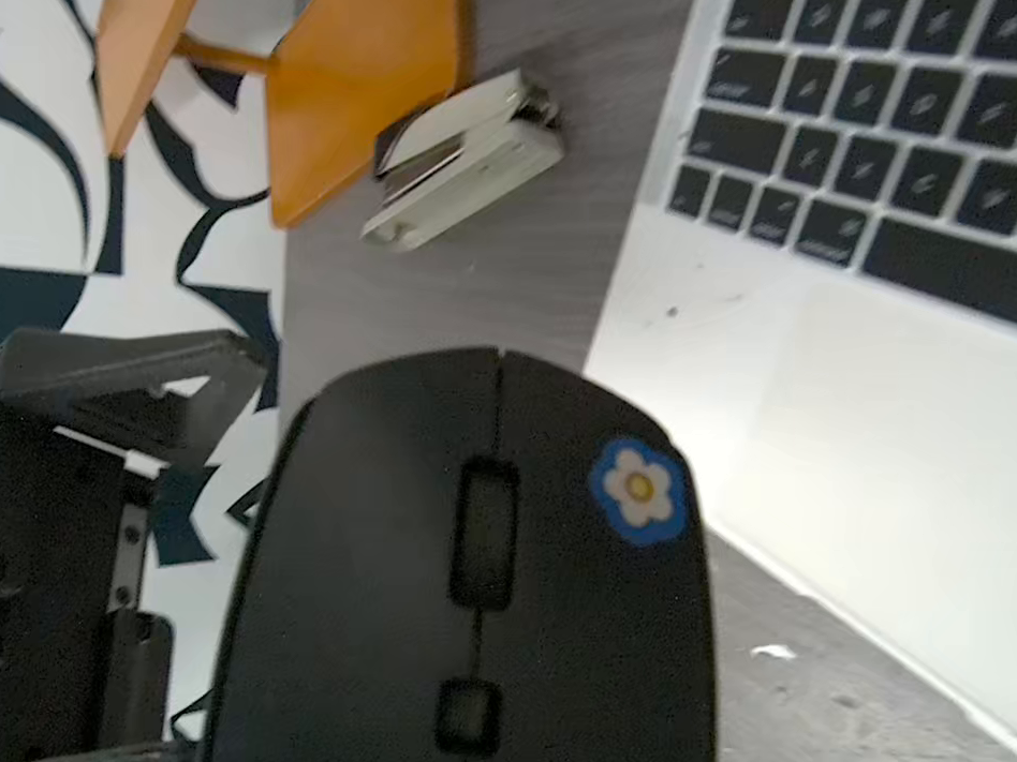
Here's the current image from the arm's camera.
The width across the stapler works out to 2.3 in.
